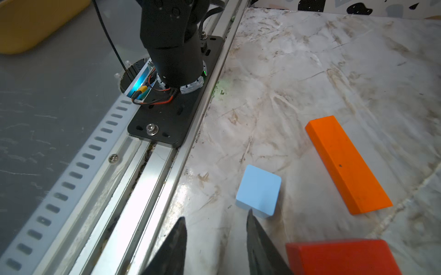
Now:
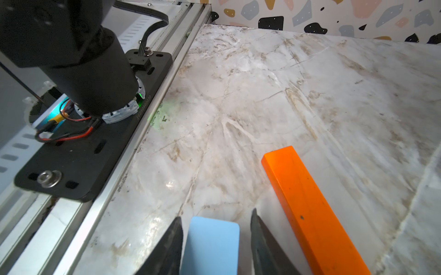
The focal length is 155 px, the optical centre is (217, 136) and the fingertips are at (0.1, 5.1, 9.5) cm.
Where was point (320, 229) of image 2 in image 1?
[354, 174]
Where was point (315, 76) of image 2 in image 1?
[356, 58]
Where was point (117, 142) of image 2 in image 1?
[192, 107]
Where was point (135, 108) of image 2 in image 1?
[202, 82]
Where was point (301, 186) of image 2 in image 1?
[341, 145]
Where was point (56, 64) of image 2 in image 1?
[163, 46]
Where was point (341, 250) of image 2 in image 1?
[371, 188]
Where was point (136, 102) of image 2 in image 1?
[202, 78]
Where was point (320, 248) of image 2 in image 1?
[354, 185]
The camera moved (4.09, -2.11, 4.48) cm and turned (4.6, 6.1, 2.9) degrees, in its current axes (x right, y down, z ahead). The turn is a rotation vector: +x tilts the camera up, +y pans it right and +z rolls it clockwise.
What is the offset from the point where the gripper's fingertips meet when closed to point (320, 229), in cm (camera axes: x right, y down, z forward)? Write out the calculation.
Same point in image 1: (354, 174)
Lens distortion: small
With the camera's turn undone = (354, 174) rotated by (-4.6, -6.1, -2.9) degrees = (331, 178)
Shift in y = 178 - 229 = -51 px
Pixels from centre = 178 - 136 = 42 px
Depth = (focal length * move down - pixels from centre * move ahead) / shift = (155 * (-2.11) - 42 * 4.48) / (-51) = (-327.05 - 188.16) / (-51) = -515.21 / (-51) = 10.1 cm
Right of the camera: about 6.7 cm
Down from the camera: about 5.6 cm
Offset = (right, down, depth) - fingertips = (6.7, 5.6, 10.1) - (0.1, 5.1, 9.5) = (6.6, 0.5, 0.6) cm
Is that point where the fingertips would close? no
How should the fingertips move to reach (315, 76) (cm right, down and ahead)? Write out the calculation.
Same point in image 1: (356, 58)
Lens distortion: small
With the camera's turn undone = (356, 58) rotated by (-4.6, -6.1, -2.9) degrees = (321, 73)
Shift in x = 321 - 315 = 6 px, too small to triangulate
Depth: about 21.7 cm
Right of the camera: about 13.7 cm
Down from the camera: about -7.9 cm
Offset = (right, down, depth) - fingertips = (13.7, -7.9, 21.7) - (0.1, 5.1, 9.5) = (13.6, -13.0, 12.2) cm
Is that point where the fingertips would close? no
